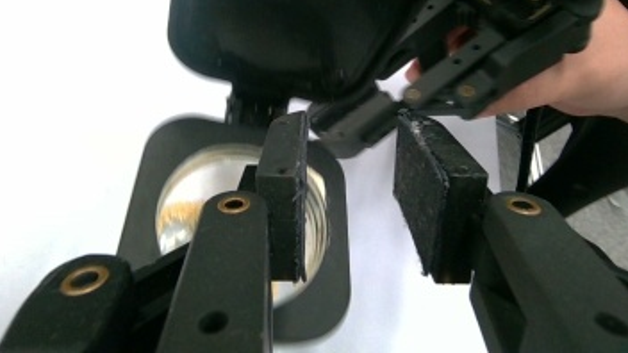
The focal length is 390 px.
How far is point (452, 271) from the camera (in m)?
0.080
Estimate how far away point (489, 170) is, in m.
0.306
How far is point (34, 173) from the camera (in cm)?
18.7
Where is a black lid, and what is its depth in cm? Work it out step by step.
Location: (297, 2)
Edge pixels: (170, 13), (414, 13)
Apparent size = 414 − 170 = 244 px
Real size ≈ 7.6 cm
Depth = focal length × real size / apparent size = 390 × 7.6 / 244 = 12.1 cm
